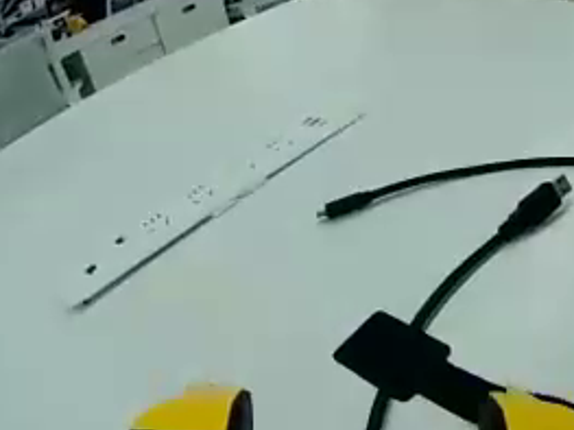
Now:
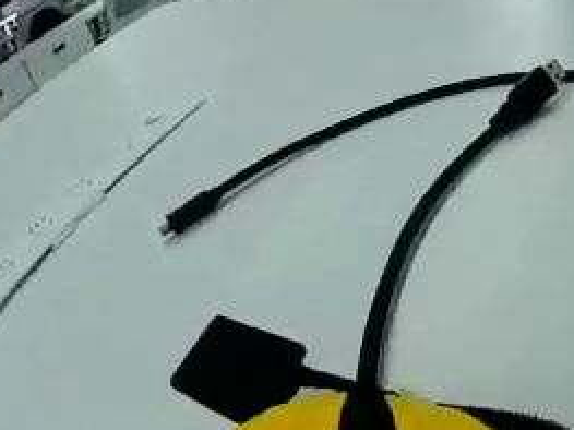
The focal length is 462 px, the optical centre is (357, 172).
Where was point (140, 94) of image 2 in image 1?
[295, 89]
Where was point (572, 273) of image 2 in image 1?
out of view
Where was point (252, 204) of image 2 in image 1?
[411, 222]
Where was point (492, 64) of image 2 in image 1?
out of view
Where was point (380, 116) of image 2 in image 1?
[525, 171]
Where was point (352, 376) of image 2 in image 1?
[482, 374]
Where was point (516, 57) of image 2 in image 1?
out of view
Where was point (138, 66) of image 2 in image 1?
[290, 58]
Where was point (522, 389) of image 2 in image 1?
out of view
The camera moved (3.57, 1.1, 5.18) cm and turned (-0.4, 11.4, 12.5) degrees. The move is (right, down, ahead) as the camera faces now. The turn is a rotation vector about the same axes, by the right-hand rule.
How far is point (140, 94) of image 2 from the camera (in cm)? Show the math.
Same point in image 1: (295, 89)
Lens distortion: too large to triangulate
Depth by eye ≈ 43.2 cm
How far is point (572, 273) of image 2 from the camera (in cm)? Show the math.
Same point in image 1: out of view, so can't triangulate
Depth by eye ≈ 14.2 cm
